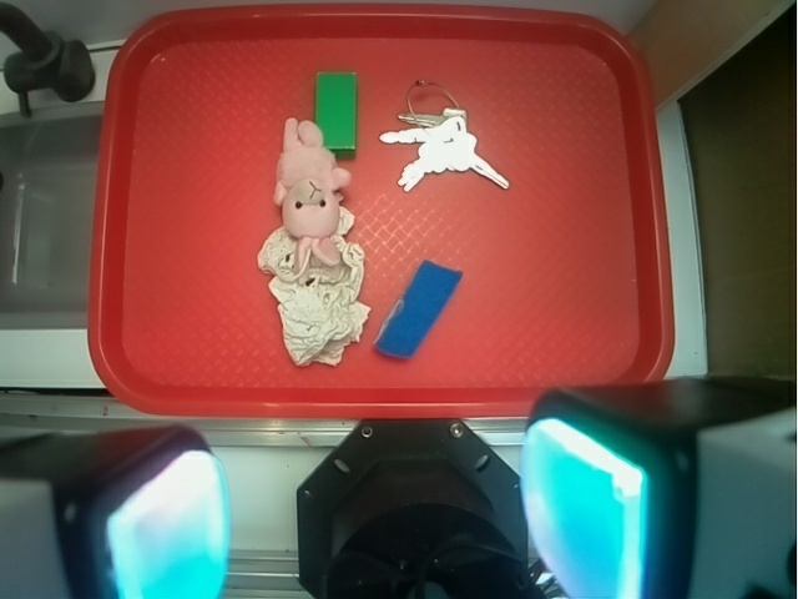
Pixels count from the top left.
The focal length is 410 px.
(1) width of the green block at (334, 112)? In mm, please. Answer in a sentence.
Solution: A gripper closing on the green block at (334, 112) needs an opening of about 31 millimeters.
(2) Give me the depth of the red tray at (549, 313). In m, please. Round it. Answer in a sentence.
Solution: The red tray at (549, 313) lies at roughly 0.30 meters from the camera.
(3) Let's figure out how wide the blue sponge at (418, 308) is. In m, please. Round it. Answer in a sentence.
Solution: To fit around the blue sponge at (418, 308), the fingers should spread 0.03 meters.
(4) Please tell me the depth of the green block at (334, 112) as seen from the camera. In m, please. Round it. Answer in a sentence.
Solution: The distance from the camera to the green block at (334, 112) is 0.30 meters.
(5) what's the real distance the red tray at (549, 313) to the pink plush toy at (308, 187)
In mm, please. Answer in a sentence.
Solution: Between the red tray at (549, 313) and the pink plush toy at (308, 187), the distance is 196 millimeters.
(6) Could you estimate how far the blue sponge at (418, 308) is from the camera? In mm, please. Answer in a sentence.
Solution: In this image, the depth of the blue sponge at (418, 308) is roughly 292 millimeters.
